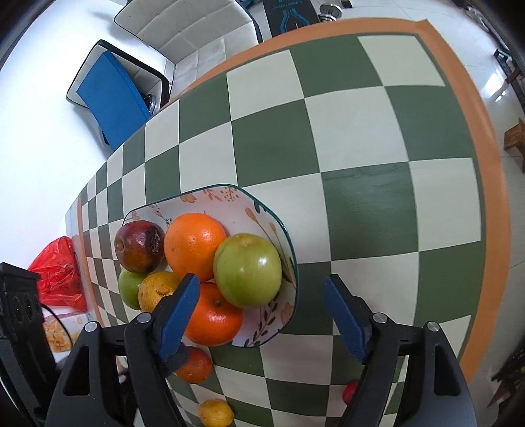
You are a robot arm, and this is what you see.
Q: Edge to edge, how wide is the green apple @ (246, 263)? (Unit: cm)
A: 5.0 cm
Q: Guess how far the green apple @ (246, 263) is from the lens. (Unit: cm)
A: 13.4 cm
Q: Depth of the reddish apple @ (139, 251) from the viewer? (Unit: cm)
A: 19.5 cm
